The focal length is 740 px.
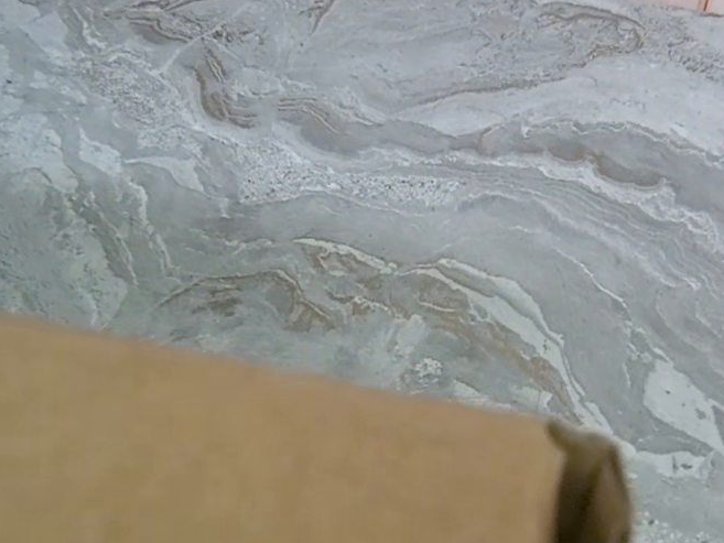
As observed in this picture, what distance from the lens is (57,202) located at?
32.6cm

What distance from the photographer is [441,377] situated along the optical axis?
0.839 ft

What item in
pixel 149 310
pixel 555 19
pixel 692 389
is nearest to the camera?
pixel 692 389

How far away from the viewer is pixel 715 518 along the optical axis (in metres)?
0.212

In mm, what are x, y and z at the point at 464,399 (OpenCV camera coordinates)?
(35, 42, 250)

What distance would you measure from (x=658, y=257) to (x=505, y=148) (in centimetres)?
8.1

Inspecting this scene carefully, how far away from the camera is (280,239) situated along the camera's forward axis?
0.302m

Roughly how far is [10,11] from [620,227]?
310 millimetres

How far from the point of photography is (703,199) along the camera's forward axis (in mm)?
293

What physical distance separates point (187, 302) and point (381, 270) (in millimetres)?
72

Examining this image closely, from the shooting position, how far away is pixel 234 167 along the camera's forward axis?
0.329m

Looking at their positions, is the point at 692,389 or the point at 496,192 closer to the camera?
the point at 692,389

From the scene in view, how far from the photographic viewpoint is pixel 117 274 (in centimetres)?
30.0

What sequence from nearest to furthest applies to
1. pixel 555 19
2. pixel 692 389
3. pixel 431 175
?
pixel 692 389, pixel 431 175, pixel 555 19

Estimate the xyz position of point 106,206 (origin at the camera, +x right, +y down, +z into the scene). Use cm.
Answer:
(-9.9, -2.1, 32.2)

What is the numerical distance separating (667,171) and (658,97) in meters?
0.045

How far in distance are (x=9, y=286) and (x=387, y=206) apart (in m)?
0.143

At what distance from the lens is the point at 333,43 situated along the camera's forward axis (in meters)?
0.374

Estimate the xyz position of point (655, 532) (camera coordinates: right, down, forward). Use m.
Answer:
(0.091, 0.076, 0.212)

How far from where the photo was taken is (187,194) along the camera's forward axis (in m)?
0.322

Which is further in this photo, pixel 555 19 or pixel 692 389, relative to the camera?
pixel 555 19

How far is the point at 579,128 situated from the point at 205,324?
0.575ft
